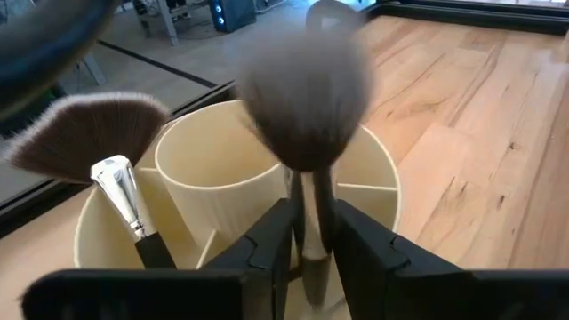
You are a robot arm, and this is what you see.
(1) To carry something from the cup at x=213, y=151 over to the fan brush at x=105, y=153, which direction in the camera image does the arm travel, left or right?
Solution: left
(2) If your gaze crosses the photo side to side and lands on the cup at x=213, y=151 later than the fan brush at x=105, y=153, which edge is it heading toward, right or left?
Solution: right
